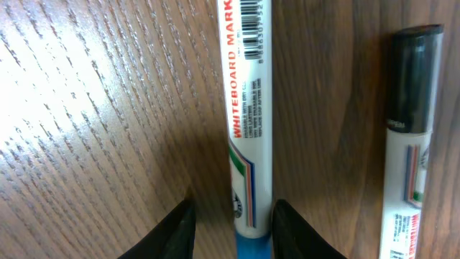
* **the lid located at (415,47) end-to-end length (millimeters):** 40
